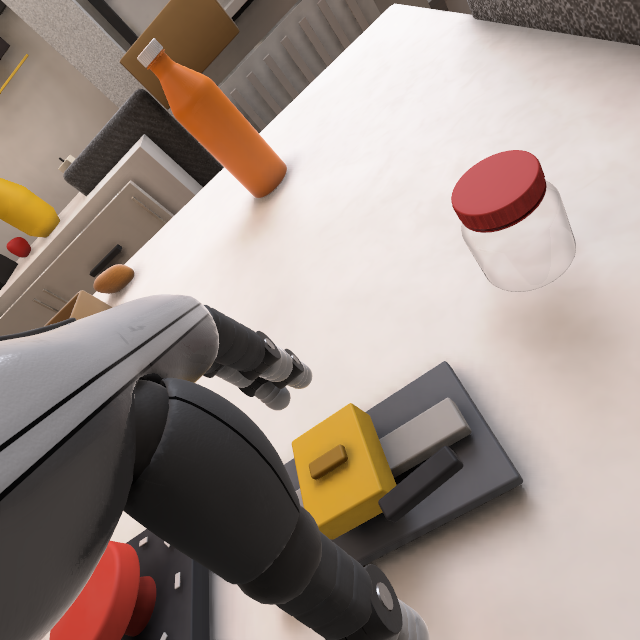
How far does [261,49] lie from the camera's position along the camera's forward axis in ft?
6.746

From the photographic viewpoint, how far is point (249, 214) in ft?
2.485

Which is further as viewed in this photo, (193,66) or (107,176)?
(107,176)

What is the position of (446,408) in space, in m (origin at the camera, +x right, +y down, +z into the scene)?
(0.087, 0.061, 0.276)

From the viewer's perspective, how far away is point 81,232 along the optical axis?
5.148 ft

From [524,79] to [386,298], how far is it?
1.011ft

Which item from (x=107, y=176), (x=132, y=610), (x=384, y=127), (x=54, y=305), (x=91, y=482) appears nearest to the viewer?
(x=91, y=482)

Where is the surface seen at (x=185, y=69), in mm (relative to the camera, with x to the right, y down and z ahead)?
(-208, -388, 620)

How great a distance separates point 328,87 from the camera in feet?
2.802

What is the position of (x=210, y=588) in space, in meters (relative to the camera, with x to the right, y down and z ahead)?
(-0.098, 0.241, 0.359)

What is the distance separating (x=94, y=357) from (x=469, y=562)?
0.262 m

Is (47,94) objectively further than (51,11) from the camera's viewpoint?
Yes

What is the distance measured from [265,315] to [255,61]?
6.763 ft

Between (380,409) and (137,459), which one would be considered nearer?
(137,459)

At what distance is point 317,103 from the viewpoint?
845mm

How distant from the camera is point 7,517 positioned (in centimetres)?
4.9

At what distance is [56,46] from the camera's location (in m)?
1.840

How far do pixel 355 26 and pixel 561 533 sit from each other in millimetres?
2481

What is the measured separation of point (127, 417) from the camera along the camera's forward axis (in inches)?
2.80

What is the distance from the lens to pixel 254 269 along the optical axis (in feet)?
2.061

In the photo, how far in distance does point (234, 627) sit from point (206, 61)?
1624 millimetres

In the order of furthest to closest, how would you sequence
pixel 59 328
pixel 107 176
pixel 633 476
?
pixel 107 176, pixel 633 476, pixel 59 328

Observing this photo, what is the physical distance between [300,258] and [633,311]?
0.386 meters
